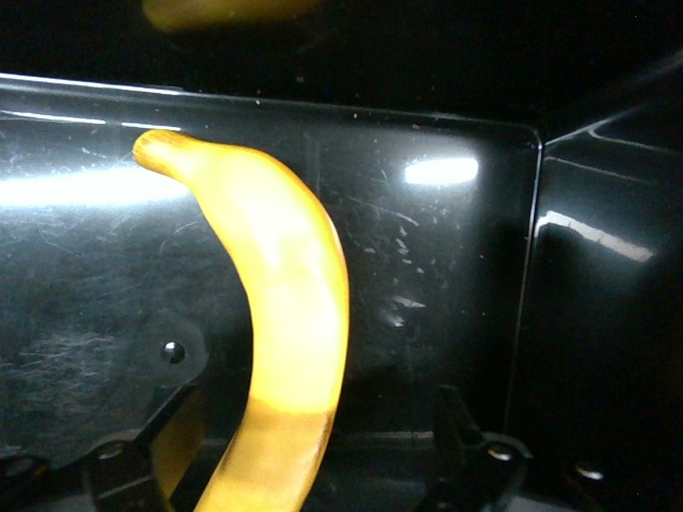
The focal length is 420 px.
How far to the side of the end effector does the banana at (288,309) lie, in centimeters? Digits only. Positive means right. -0.8
